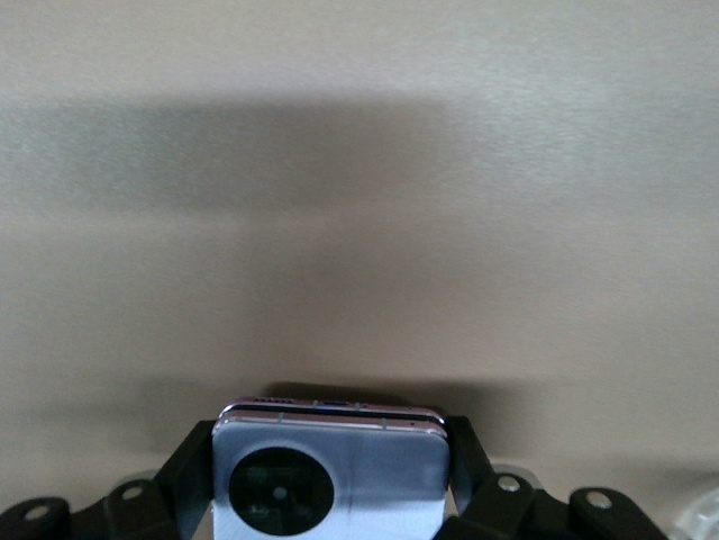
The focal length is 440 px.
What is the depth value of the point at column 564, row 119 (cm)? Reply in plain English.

The estimated depth of the point at column 564, row 119 from the camera is 11.9 centimetres.

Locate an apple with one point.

The camera can't see the apple from here.

